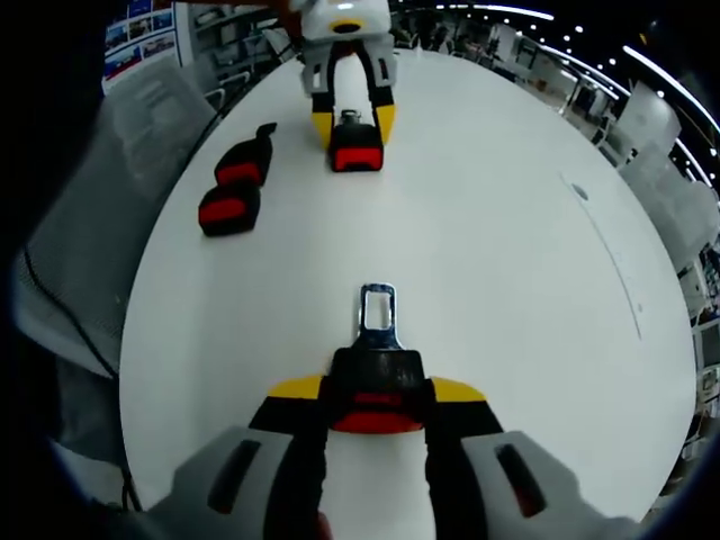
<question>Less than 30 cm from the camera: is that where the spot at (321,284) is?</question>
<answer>Yes</answer>
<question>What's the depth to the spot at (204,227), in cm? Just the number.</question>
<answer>16.1</answer>
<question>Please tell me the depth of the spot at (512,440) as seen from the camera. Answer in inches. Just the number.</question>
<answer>2.0</answer>
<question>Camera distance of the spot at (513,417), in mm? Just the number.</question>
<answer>120</answer>
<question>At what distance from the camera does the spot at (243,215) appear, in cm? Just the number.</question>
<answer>16.2</answer>
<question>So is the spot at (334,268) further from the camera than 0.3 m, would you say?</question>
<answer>No</answer>
